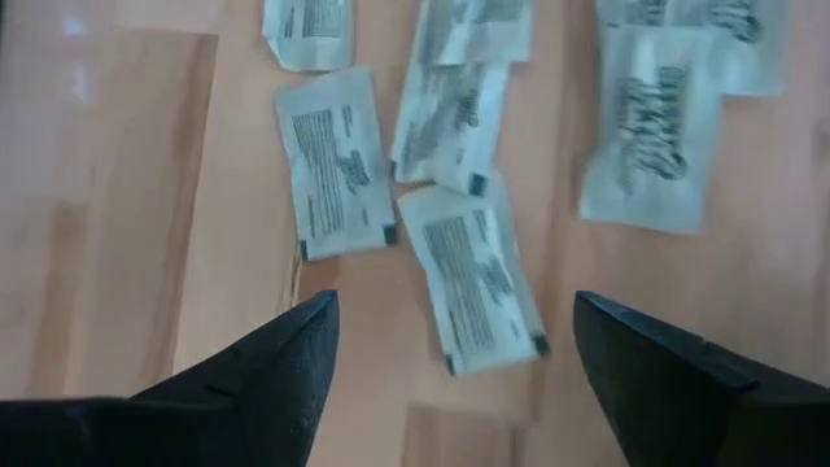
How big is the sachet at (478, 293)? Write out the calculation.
True size ≈ 6.0 cm
Opposite edges: (448, 188), (499, 365)
Apparent size = √((499 − 448)² + (365 − 188)²) = 184 px
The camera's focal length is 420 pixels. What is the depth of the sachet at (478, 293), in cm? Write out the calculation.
Distance = focal length × true size / apparent size = 420 × 6.0 / 184 = 13.7 cm
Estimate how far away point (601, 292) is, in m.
0.135
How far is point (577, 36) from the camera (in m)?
0.138
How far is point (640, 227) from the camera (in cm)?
13.4
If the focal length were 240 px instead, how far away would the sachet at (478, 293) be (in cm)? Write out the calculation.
Distance = focal length × true size / apparent size = 240 × 6.0 / 184 = 7.8 cm
